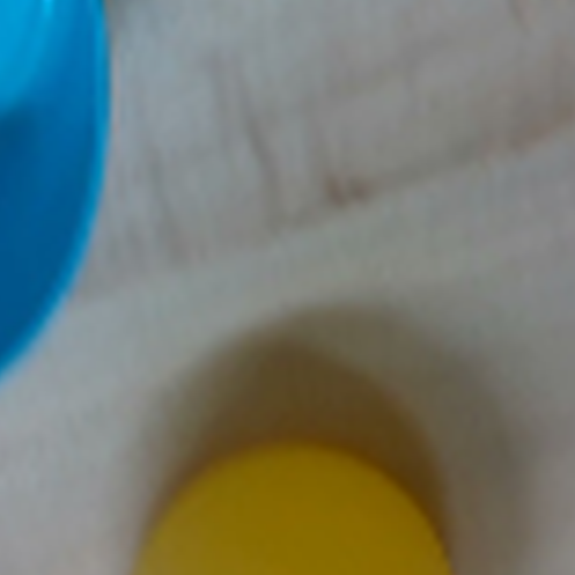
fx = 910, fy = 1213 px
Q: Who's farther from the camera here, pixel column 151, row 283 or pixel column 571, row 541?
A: Pixel column 571, row 541, by depth.
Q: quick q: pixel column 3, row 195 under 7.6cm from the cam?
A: No
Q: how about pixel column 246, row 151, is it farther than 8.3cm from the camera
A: Yes
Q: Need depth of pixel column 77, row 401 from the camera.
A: Approximately 22.2cm.
